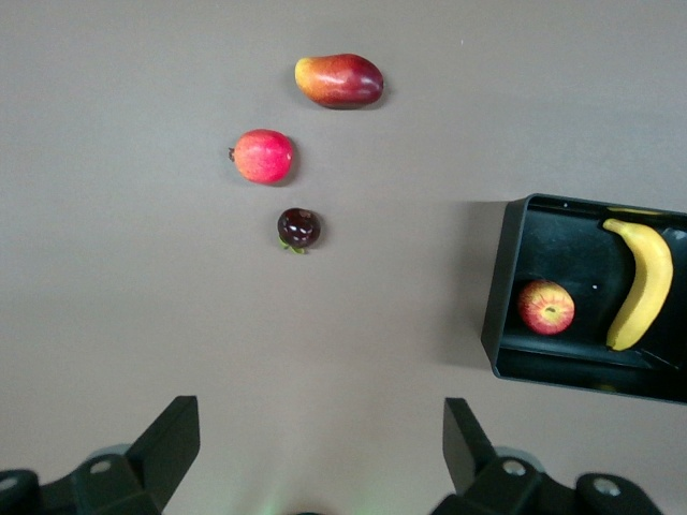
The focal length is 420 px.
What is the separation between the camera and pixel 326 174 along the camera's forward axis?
61.7cm

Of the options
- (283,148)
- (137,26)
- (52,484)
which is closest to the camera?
(52,484)

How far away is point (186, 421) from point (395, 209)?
51.2 centimetres

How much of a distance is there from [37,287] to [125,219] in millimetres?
195

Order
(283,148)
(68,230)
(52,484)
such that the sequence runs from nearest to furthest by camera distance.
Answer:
1. (52,484)
2. (283,148)
3. (68,230)

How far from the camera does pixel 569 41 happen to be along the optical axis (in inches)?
22.33

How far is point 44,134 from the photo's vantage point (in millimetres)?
634

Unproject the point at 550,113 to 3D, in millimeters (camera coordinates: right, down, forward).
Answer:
(287, -211, 583)

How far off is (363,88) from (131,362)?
0.565 m

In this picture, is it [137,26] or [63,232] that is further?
[63,232]

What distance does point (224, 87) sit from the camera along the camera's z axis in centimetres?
60.7

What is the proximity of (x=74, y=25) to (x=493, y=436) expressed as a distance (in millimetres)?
895

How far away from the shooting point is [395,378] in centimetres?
66.0

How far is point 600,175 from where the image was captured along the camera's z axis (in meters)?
0.593

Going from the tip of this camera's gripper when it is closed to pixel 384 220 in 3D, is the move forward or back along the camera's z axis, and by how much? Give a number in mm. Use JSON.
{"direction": "forward", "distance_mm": 458}

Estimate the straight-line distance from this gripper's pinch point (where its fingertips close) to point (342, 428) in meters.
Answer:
0.556

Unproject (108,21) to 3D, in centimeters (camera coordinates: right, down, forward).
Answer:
(-34.8, -35.1, 60.2)

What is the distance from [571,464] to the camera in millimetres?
663

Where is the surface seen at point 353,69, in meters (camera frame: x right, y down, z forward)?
(0.009, -0.251, 0.538)

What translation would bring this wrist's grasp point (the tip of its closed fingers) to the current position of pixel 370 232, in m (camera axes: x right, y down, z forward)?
(0.046, -0.107, 0.462)

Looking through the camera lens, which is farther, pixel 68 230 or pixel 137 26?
pixel 68 230

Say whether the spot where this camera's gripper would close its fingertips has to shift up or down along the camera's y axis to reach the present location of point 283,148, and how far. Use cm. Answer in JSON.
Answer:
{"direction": "up", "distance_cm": 21.6}

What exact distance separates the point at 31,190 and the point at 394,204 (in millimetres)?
568

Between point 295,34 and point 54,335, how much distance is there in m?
0.617

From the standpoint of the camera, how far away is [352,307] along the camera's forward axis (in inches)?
25.45

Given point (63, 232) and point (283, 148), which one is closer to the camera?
point (283, 148)

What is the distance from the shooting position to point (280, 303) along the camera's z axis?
2.143ft
